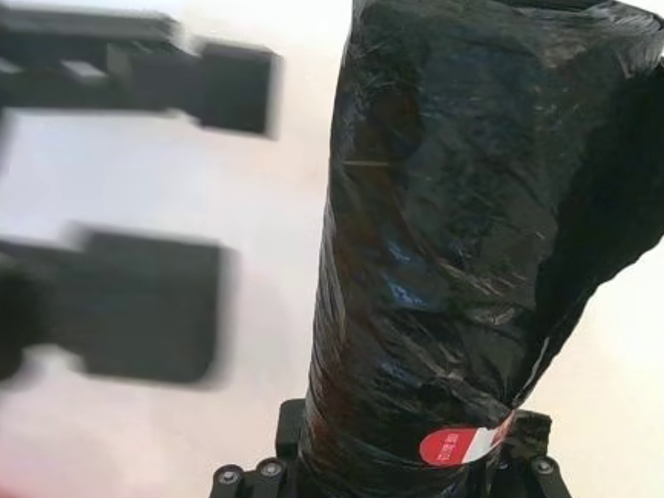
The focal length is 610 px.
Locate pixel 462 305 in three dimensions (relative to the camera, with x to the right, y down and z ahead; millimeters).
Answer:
(19, 9, 89)

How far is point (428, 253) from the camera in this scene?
0.285ft

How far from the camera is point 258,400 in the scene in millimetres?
276

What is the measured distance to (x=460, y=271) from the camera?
8.7 cm

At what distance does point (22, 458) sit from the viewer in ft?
1.094

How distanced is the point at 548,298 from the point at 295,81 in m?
0.155

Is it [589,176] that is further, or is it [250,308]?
[250,308]

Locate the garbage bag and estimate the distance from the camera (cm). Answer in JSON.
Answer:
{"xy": [476, 227], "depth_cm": 8.5}

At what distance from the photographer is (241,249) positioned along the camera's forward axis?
0.252m

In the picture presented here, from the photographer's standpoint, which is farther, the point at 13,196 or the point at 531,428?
the point at 13,196

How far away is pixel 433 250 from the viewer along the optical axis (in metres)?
0.087

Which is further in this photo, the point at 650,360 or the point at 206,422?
the point at 206,422

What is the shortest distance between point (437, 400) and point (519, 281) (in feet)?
0.080

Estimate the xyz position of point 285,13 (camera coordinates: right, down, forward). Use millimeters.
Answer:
(-16, -83, 217)

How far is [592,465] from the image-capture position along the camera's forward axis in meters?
0.238

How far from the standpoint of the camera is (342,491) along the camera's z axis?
11.8cm

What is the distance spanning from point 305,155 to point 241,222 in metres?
0.041

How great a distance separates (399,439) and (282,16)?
0.165 meters
